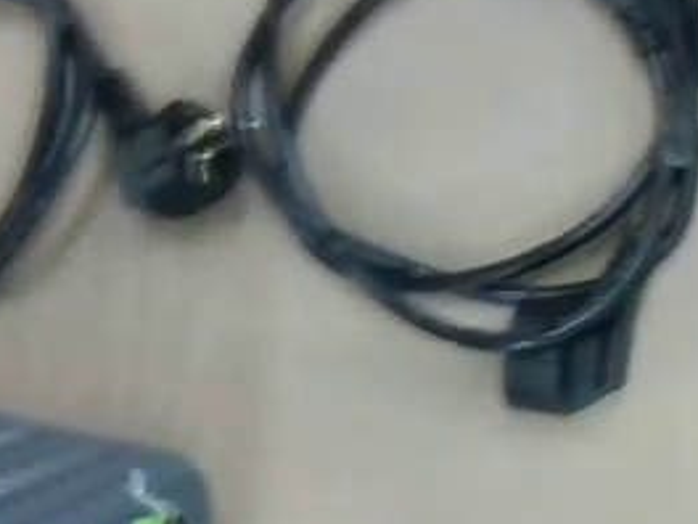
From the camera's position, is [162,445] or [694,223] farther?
[162,445]

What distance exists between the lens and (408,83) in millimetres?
323

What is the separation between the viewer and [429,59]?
1.053 ft

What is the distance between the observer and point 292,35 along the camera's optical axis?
33.3 cm

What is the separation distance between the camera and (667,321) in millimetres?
304

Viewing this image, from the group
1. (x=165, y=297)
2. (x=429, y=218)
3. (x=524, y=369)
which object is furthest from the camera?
(x=165, y=297)

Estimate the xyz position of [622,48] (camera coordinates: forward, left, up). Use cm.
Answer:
(30.4, -9.0, 7.1)

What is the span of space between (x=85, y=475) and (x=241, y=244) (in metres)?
0.10

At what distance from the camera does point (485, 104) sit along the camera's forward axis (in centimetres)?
31.7

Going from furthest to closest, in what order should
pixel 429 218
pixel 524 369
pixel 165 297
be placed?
1. pixel 165 297
2. pixel 429 218
3. pixel 524 369

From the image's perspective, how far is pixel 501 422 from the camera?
0.32m

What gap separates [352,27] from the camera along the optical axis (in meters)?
0.32

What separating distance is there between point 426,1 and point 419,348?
119 mm

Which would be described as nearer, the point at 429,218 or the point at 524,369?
the point at 524,369

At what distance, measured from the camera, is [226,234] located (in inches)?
13.47

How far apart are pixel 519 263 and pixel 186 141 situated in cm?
11.7

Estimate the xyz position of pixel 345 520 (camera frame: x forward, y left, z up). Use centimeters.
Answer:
(33.6, 0.3, -9.2)

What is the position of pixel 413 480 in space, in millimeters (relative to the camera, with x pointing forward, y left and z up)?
(329, -22, -76)

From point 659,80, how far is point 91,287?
0.716ft

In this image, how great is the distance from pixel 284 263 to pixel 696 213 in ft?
0.47

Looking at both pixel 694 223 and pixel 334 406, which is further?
pixel 334 406

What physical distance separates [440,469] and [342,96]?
0.13m

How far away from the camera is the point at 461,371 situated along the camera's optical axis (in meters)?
0.32
